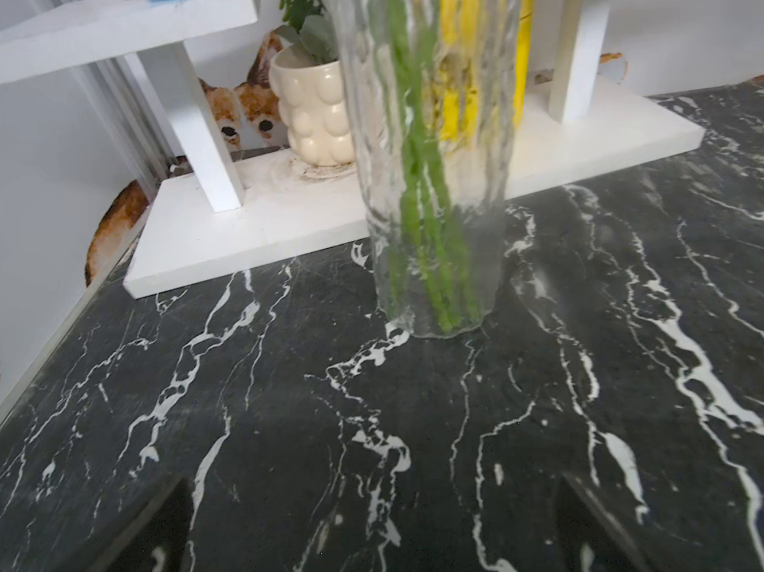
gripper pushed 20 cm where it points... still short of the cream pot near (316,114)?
yes
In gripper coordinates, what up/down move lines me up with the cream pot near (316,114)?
5.6 cm up
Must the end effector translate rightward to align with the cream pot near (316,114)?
no
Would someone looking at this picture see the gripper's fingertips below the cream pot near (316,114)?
yes
